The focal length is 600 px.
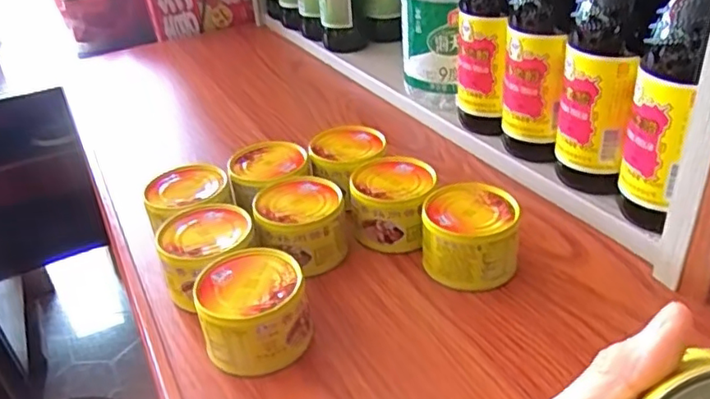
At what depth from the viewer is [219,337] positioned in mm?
374

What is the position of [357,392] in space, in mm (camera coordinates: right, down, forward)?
(1, 120, 371)

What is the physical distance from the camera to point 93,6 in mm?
1402

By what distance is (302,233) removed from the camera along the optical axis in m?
0.445

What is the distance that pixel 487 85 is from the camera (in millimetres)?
586

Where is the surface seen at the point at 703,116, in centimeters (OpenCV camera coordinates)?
(21.4, -5.1, 36.5)

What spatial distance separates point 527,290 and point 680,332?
10.34 inches

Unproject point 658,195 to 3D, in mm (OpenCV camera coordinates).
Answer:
(219, -3, 429)

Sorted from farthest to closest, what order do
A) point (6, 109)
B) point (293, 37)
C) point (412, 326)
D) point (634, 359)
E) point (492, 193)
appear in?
point (6, 109), point (293, 37), point (492, 193), point (412, 326), point (634, 359)

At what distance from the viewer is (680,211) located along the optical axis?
1.331ft

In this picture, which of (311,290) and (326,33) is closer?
(311,290)

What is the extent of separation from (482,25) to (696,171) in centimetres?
24.7

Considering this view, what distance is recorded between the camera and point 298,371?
38.6cm

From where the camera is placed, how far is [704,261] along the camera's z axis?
397mm

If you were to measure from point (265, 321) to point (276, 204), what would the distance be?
136 mm

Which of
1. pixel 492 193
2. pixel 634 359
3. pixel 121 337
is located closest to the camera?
pixel 634 359

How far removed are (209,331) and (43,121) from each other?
1.063 m

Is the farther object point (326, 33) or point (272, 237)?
point (326, 33)

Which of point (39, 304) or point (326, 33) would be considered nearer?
point (326, 33)

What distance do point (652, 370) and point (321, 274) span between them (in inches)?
12.11

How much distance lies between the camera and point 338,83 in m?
0.870

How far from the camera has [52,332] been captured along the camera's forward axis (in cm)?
179.9

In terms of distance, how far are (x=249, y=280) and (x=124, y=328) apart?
1.641m
